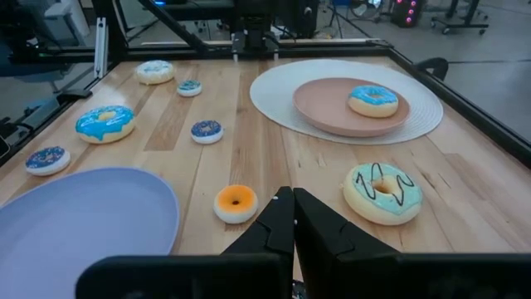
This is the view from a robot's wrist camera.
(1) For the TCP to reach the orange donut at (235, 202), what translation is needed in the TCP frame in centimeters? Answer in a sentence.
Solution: Expressed in the hand's own frame, the displacement to the orange donut at (235, 202) is 4.5 cm to the left, 10.3 cm down and 16.7 cm forward.
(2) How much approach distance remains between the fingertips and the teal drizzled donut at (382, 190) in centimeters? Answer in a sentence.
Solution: The remaining forward travel before the fingers are even with the teal drizzled donut at (382, 190) is 17.5 cm.
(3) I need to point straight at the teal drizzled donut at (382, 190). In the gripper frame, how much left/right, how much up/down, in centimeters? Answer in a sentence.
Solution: To center the teal drizzled donut at (382, 190) on the tool axis, the gripper moves 12.1 cm to the right and 9.3 cm down.
